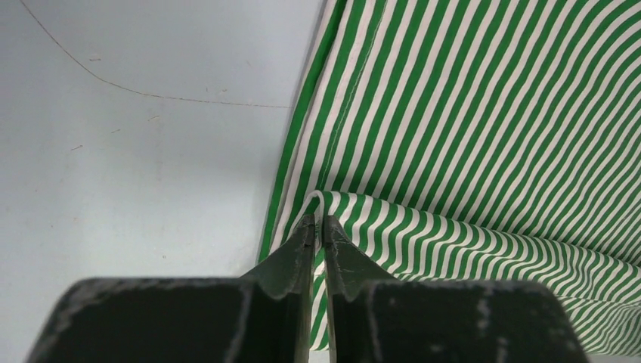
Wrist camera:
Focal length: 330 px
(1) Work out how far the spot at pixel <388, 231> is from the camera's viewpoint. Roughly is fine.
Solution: 0.17 meters.
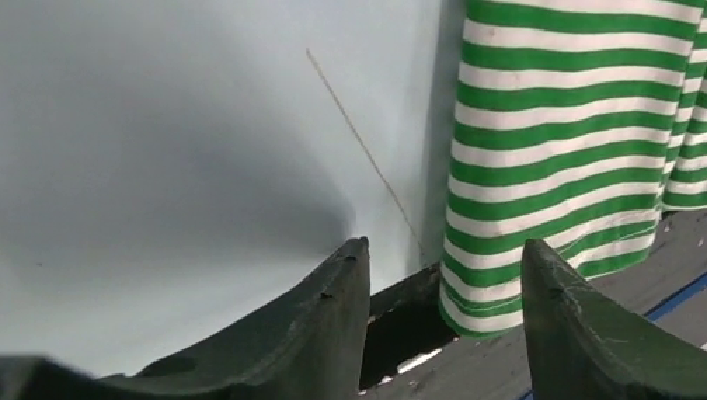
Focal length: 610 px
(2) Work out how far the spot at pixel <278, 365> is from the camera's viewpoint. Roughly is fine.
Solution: 0.08 meters.
